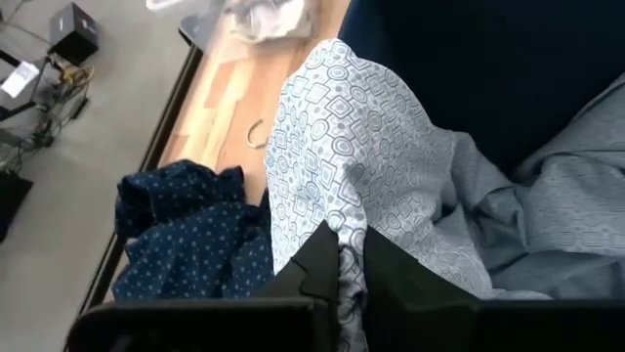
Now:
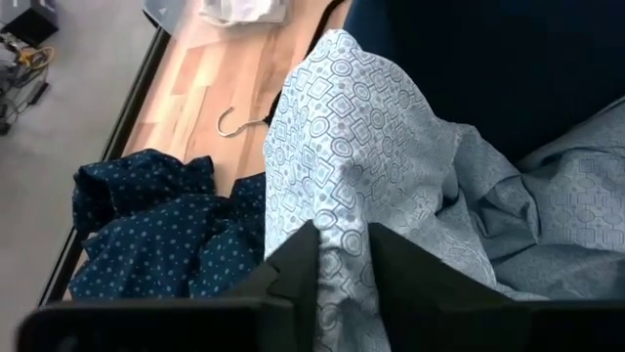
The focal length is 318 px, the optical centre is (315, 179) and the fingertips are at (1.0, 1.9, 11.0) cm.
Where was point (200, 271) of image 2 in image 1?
[233, 276]
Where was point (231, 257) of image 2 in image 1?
[263, 264]
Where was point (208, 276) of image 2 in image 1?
[240, 281]
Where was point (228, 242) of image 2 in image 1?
[259, 248]
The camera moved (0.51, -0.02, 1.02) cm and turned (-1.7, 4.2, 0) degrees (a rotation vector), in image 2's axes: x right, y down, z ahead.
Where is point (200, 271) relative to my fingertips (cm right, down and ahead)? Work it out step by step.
Same point in image 1: (233, 276)
Lens distortion: small
Corrected for the turn = (233, 276) rotated by (1.7, -4.2, 0) degrees = (208, 268)
Disparity in x = 208 - 200 = 8 px, too small to triangulate
Estimated depth ≈ 32.8 cm
Right of the camera = (x - centre x) · depth / focal length = (200 - 315) · 32.8 / 318 = -11.9 cm
Down from the camera = (y - centre y) · depth / focal length = (271 - 179) · 32.8 / 318 = 9.5 cm
From the fingertips = (right, down, depth) - fingertips = (-11.9, 9.5, 32.8) - (1.0, 1.9, 11.0) = (-12.9, 7.6, 21.8) cm
Would the fingertips close on that exact spot? no
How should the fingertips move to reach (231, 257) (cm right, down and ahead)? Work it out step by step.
Same point in image 1: (263, 264)
Lens distortion: small
Corrected for the turn = (263, 264) rotated by (1.7, -4.2, 0) degrees = (239, 255)
Disparity in x = 239 - 231 = 8 px, too small to triangulate
Estimated depth ≈ 31.4 cm
Right of the camera = (x - centre x) · depth / focal length = (231 - 315) · 31.4 / 318 = -8.3 cm
Down from the camera = (y - centre y) · depth / focal length = (257 - 179) · 31.4 / 318 = 7.7 cm
From the fingertips = (right, down, depth) - fingertips = (-8.3, 7.7, 31.4) - (1.0, 1.9, 11.0) = (-9.3, 5.8, 20.4) cm
Would the fingertips close on that exact spot? no
